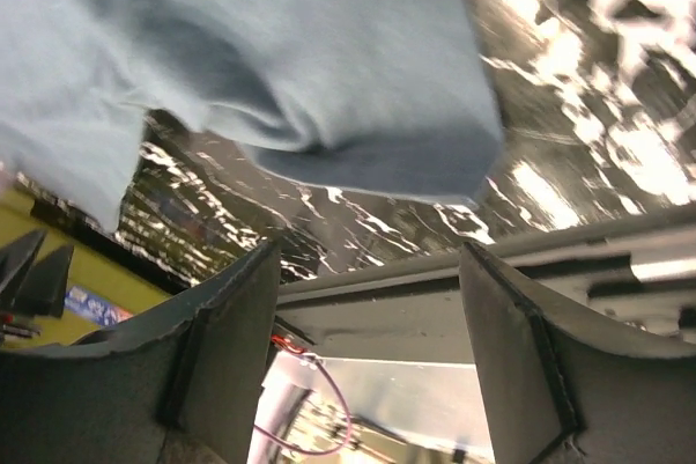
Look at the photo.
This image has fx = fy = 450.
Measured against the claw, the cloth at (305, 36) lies left.
